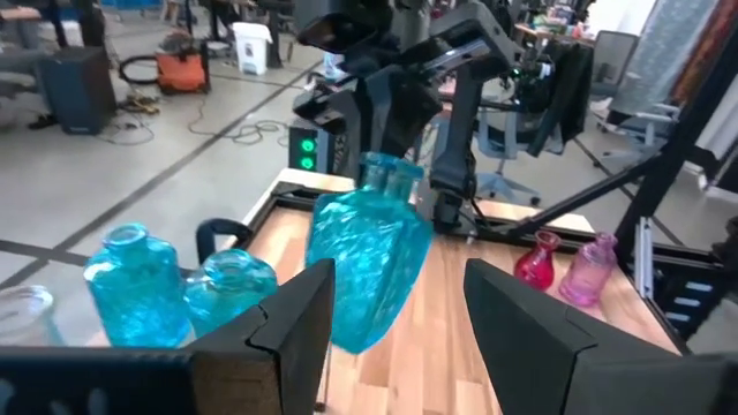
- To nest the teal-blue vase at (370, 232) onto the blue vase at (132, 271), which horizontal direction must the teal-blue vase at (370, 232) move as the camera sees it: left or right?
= left
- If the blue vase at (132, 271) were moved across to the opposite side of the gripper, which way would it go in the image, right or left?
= right
